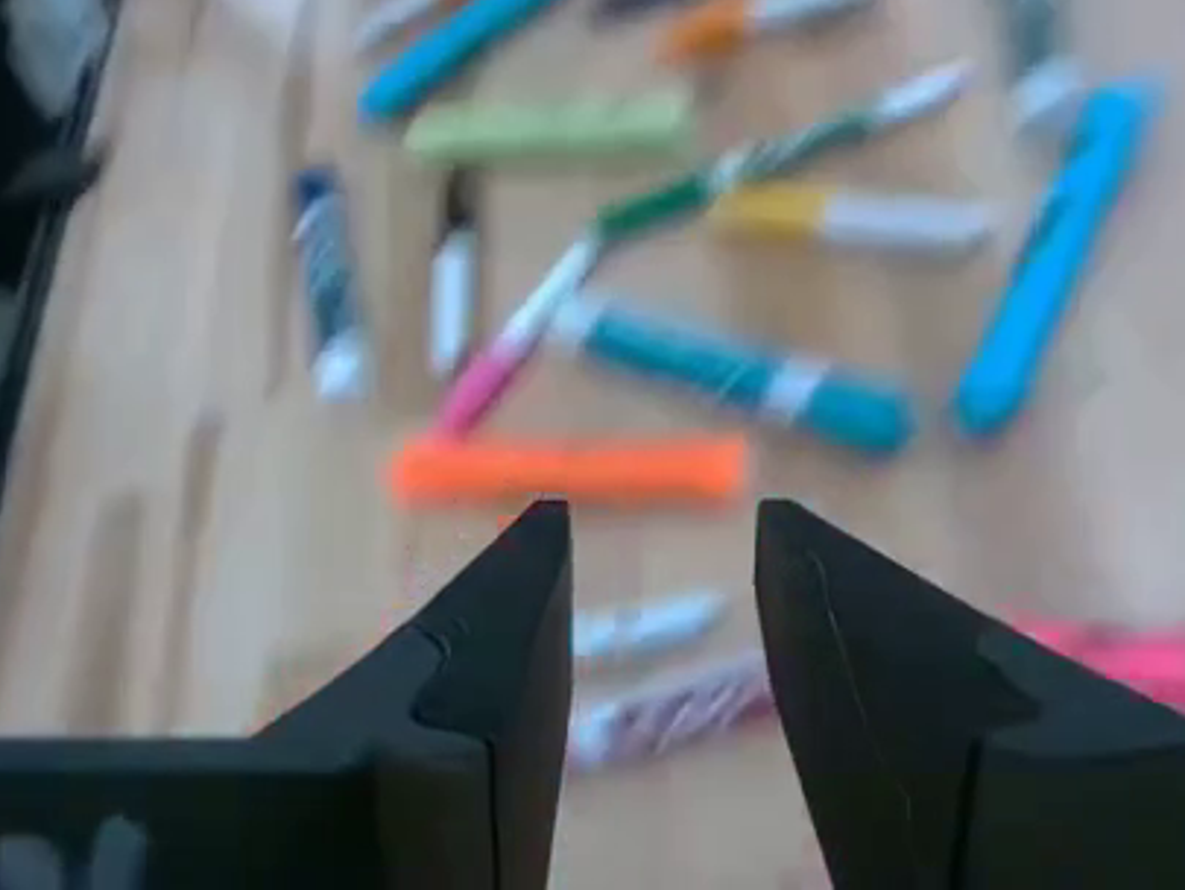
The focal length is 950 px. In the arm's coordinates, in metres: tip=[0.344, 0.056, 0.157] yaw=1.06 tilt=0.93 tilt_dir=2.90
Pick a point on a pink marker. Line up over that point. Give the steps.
Pink marker: pixel (481, 387)
Going straight down, the gripper lands at: (830, 744)
Gap right in the picture ~ -0.104 m
Gap up in the picture ~ 0.122 m
Picture right, in the arm's axes = (cos(yaw), sin(yaw)) = (cos(1.06), sin(1.06)) = (0.489, 0.872)
Picture up, in the arm's axes = (-sin(yaw), cos(yaw)) = (-0.872, 0.489)
Move = gap right * picture right + gap up * picture up = -0.104 * (0.489, 0.872) + 0.122 * (-0.872, 0.489) = (-0.157, -0.031) m
Target = tip + move = (0.344, 0.056) + (-0.157, -0.031) = (0.187, 0.025) m
Length of the move = sqrt((-0.157)**2 + (-0.031)**2) = 0.160 m
Lined up before moving (within 0.02 m)? 0.160 >= 0.02, so no
